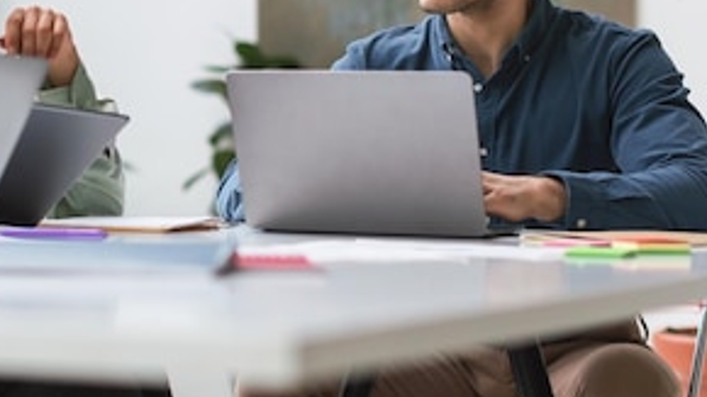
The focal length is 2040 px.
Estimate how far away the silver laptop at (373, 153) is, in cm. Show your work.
Endpoints: (236, 151), (480, 154)
Real size ≈ 28.2 cm
Size in pixels = √((480 - 236)² + (154 - 151)²) = 244 px
Distance from the camera = focal length · real size / size in pixels = 2040 · 28.2 / 244 = 235.8 cm
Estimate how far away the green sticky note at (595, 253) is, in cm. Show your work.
Endpoints: (564, 252), (636, 252)
Real size ≈ 7.1 cm
Size in pixels = 636 - 564 = 72 px
Distance from the camera = focal length · real size / size in pixels = 2040 · 7.1 / 72 = 201.2 cm
